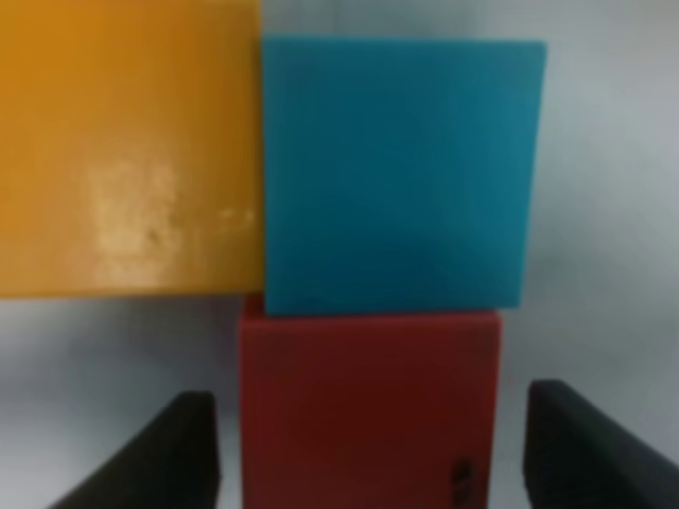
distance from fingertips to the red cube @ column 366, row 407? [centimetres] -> 1.9cm
